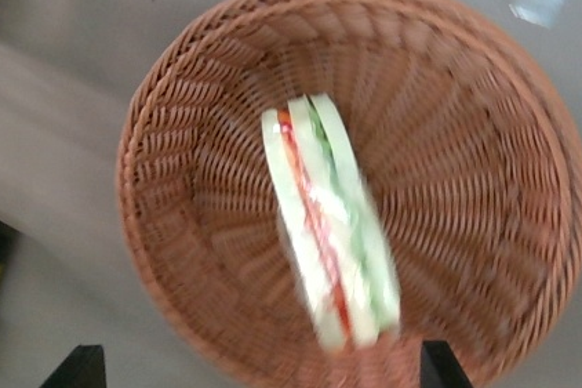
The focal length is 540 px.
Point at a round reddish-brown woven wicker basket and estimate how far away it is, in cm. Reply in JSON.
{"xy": [199, 90], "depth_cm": 34.8}
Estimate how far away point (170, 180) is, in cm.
37.3
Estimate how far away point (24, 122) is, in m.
0.415
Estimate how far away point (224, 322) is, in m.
0.393
